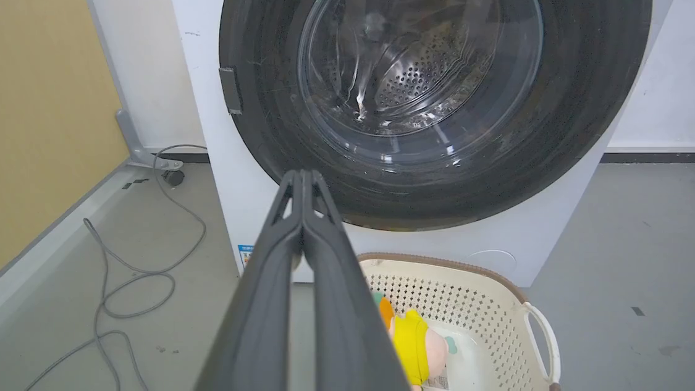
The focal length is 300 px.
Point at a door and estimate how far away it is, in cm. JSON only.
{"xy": [584, 101], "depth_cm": 35.9}
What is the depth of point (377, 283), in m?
0.584
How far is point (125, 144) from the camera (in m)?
1.079
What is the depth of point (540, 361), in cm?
39.5
